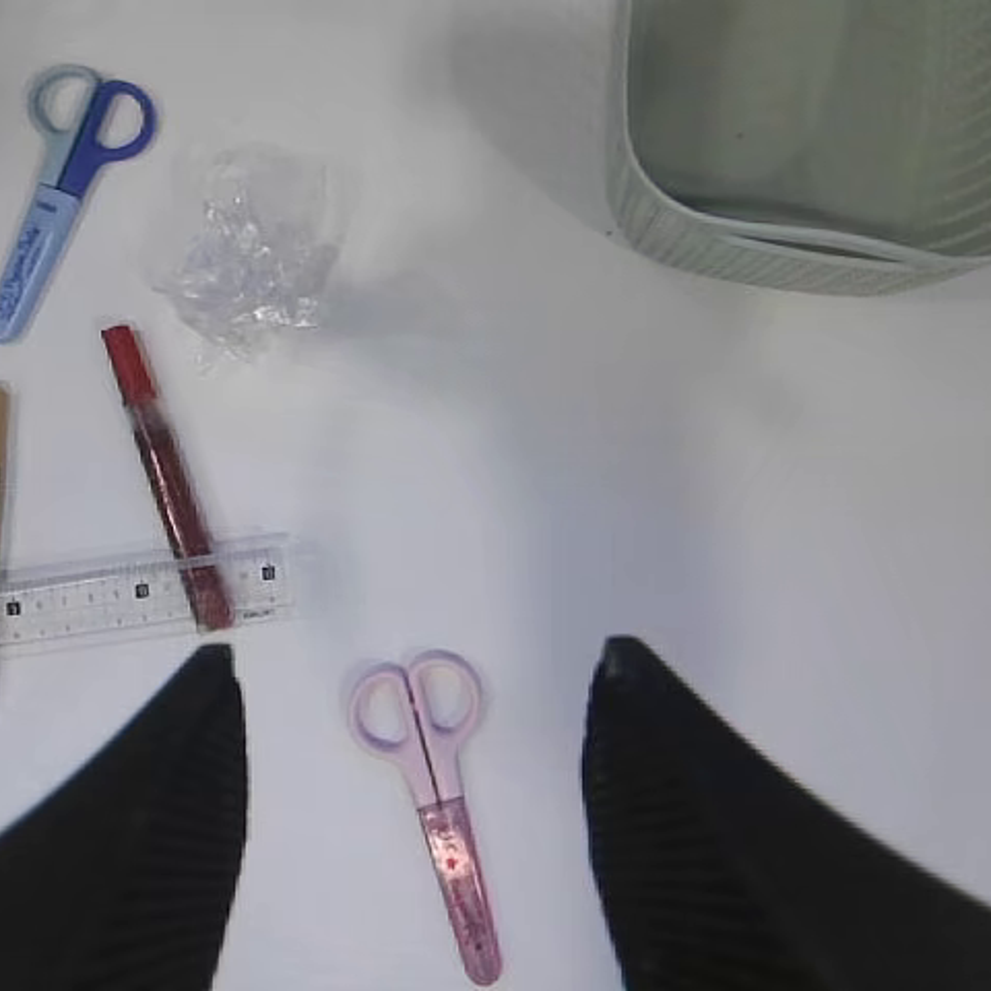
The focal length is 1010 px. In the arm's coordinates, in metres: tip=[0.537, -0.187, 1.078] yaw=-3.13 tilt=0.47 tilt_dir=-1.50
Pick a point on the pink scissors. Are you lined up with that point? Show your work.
Pink scissors: pixel (436, 793)
Going straight down, the gripper lands at: (416, 553)
Error right in the picture ≈ 0.008 m
Error up in the picture ≈ -0.092 m
Picture right, in the arm's axes = (cos(yaw), sin(yaw)) = (cos(-3.13), sin(-3.13)) = (-1.000, -0.012)
Picture up, in the arm's axes = (-sin(yaw), cos(yaw)) = (0.012, -1.000)
Move = error right × picture right + error up × picture up = 0.008 × (-1.000, -0.012) + (-0.092) × (0.012, -1.000) = (-0.009, 0.092) m
Goal = tip + move = (0.537, -0.187) + (-0.009, 0.092) = (0.528, -0.095) m
Length of the move = √((-0.009)² + 0.092²) = 0.092 m
Lined up (within 0.02 m)? 0.092 ≥ 0.02, so no
